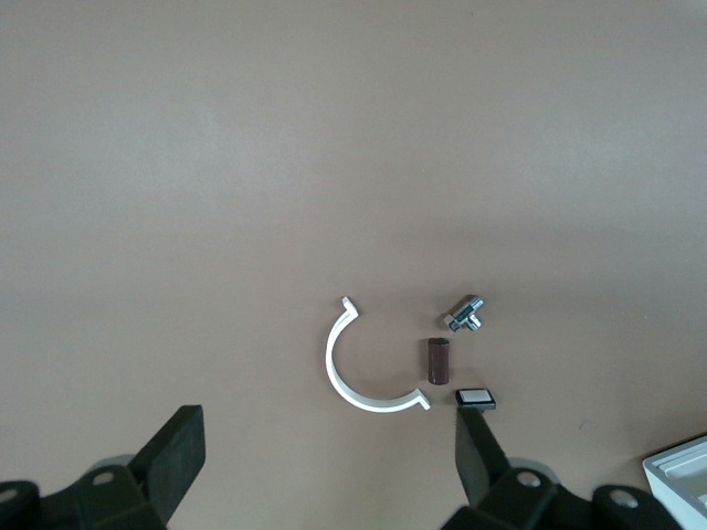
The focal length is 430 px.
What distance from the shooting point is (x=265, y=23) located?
1.755ft

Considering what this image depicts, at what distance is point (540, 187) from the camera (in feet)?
1.901

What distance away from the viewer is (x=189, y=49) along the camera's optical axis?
0.538 meters

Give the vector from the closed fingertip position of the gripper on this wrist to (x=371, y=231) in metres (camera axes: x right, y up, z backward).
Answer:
(0.030, 0.115, -0.422)

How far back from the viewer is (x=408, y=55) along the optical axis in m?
0.545

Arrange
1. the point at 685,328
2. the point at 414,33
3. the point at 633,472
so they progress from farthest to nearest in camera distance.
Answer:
the point at 633,472 > the point at 685,328 > the point at 414,33

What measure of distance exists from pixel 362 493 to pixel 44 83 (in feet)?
2.367

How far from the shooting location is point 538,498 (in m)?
0.099

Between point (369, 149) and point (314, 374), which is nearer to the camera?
point (369, 149)

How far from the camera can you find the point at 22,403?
62.1cm

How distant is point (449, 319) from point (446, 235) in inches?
4.56

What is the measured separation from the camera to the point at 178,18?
1.744ft

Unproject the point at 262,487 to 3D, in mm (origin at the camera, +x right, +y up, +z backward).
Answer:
(-145, -335, -654)

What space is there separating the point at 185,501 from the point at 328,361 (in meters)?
0.329

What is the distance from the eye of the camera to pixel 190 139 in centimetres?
55.9

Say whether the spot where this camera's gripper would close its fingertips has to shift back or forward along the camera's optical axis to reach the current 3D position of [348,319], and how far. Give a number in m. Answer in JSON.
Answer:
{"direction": "forward", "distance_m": 0.429}

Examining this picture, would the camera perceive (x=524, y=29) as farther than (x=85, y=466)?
No

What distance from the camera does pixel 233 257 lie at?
23.17 inches

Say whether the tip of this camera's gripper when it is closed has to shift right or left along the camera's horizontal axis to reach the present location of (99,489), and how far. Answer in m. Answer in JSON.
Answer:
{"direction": "left", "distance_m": 0.050}

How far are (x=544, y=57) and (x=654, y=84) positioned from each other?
0.500 ft

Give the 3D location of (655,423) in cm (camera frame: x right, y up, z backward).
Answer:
(45.7, -23.5, -64.9)

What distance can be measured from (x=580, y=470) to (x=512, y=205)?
0.430 meters

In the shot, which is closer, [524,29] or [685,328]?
[524,29]

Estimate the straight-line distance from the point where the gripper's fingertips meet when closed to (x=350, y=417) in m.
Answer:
0.497

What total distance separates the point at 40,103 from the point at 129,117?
114mm

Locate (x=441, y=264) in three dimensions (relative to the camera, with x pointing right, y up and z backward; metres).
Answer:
(0.117, 0.007, -0.596)

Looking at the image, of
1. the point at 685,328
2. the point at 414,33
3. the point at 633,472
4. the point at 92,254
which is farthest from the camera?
the point at 633,472
